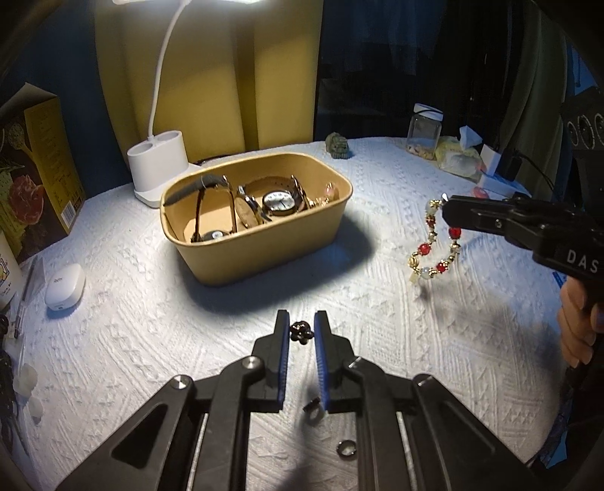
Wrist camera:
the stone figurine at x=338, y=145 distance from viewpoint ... 0.35 meters
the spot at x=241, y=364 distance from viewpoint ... 0.08 meters
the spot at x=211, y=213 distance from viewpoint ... 0.24 meters
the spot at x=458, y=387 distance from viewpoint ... 0.13 meters
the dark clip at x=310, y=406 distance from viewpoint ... 0.12 meters
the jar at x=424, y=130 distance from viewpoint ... 0.37 meters
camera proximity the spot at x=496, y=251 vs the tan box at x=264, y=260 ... the tan box at x=264, y=260
